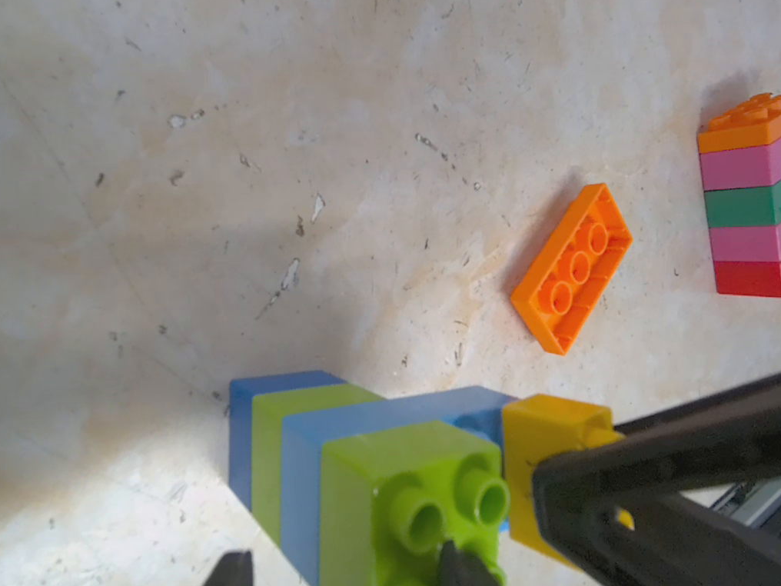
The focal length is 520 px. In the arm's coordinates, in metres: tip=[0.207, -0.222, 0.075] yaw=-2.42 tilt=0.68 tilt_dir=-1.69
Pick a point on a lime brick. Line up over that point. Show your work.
Lime brick: at (414, 490)
Going straight down, the gripper lands at: (332, 569)
Offset right in the picture ≈ 0.006 m
Offset up in the picture ≈ 0.017 m
Picture right, in the arm's axes = (cos(yaw), sin(yaw)) = (cos(-2.42), sin(-2.42)) = (-0.751, -0.661)
Picture up, in the arm's axes = (-sin(yaw), cos(yaw)) = (0.661, -0.751)
Move = offset right × picture right + offset up × picture up = 0.006 × (-0.751, -0.661) + 0.017 × (0.661, -0.751) = (0.007, -0.017) m
Goal = tip + move = (0.207, -0.222) + (0.007, -0.017) = (0.214, -0.239) m
Length of the move = √(0.007² + (-0.017)²) = 0.018 m
Lined up before moving (within 0.02 m)? 0.018 < 0.02, so yes
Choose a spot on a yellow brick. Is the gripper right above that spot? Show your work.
Yellow brick: at (553, 426)
Going straight down, the gripper lands at: (332, 569)
Offset right in the picture ≈ 0.048 m
Offset up in the picture ≈ 0.019 m
Picture right, in the arm's axes = (cos(yaw), sin(yaw)) = (cos(-2.42), sin(-2.42)) = (-0.751, -0.661)
Picture up, in the arm's axes = (-sin(yaw), cos(yaw)) = (0.661, -0.751)
Move = offset right × picture right + offset up × picture up = 0.048 × (-0.751, -0.661) + 0.019 × (0.661, -0.751) = (-0.023, -0.046) m
Goal = tip + move = (0.207, -0.222) + (-0.023, -0.046) = (0.184, -0.268) m
Length of the move = √((-0.023)² + (-0.046)²) = 0.051 m
Lined up (within 0.02 m)? 0.051 ≥ 0.02, so no
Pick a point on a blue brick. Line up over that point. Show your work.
Blue brick: at (250, 387)
Going straight down, the gripper lands at: (332, 569)
Offset right in the picture ≈ 0.005 m (as if seen from straight overhead; perspective puts the point's pixel left of the landing spot)
Offset up in the picture ≈ 0.019 m
Picture right, in the arm's axes = (cos(yaw), sin(yaw)) = (cos(-2.42), sin(-2.42)) = (-0.751, -0.661)
Picture up, in the arm's axes = (-sin(yaw), cos(yaw)) = (0.661, -0.751)
Move = offset right × picture right + offset up × picture up = 0.005 × (-0.751, -0.661) + 0.019 × (0.661, -0.751) = (0.009, -0.018) m
Goal = tip + move = (0.207, -0.222) + (0.009, -0.018) = (0.216, -0.240) m
Length of the move = √(0.009² + (-0.018)²) = 0.02012 m
Lined up before moving (within 0.02 m)? 0.02012 ≥ 0.02, so no
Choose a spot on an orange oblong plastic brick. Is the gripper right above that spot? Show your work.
Orange oblong plastic brick: at (557, 294)
Going straight down, the gripper lands at: (332, 569)
Offset right in the picture ≈ 0.140 m
Offset up in the picture ≈ 0.038 m
Picture right, in the arm's axes = (cos(yaw), sin(yaw)) = (cos(-2.42), sin(-2.42)) = (-0.751, -0.661)
Picture up, in the arm's axes = (-sin(yaw), cos(yaw)) = (0.661, -0.751)
Move = offset right × picture right + offset up × picture up = 0.140 × (-0.751, -0.661) + 0.038 × (0.661, -0.751) = (-0.080, -0.121) m
Goal = tip + move = (0.207, -0.222) + (-0.080, -0.121) = (0.127, -0.343) m
Length of the move = √((-0.080)² + (-0.121)²) = 0.145 m
Lined up (within 0.02 m)? 0.145 ≥ 0.02, so no
